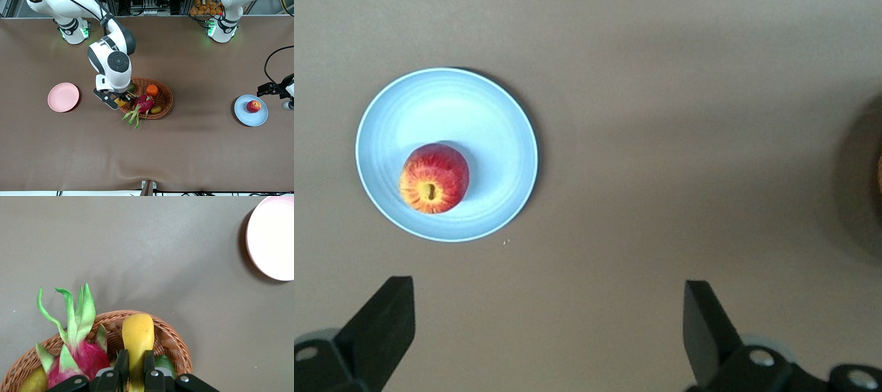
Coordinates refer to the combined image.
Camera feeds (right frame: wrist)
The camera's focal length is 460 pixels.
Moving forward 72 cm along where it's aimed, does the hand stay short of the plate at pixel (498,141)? No.
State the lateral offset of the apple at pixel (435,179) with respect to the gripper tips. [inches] Looks like 5.3 in to the left.
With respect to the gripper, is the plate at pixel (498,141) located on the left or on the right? Left, as far as I can tell.
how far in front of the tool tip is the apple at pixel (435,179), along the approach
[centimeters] Around 29.8 cm to go.
